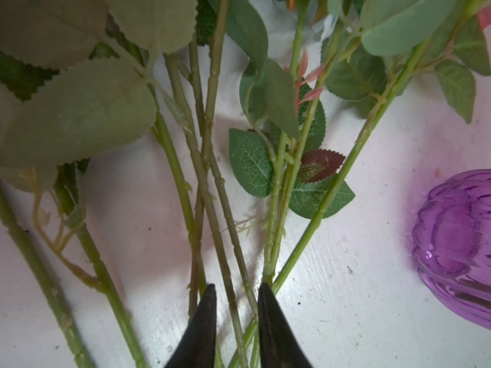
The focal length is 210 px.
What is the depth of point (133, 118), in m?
0.082
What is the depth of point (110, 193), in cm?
10.8
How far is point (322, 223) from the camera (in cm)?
14.3
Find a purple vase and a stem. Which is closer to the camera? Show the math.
Purple vase: pixel (471, 225), depth ≈ 13.2 cm
Stem: pixel (58, 299), depth ≈ 10.3 cm
Compare the depths: 10.3 < 13.2
Answer: stem
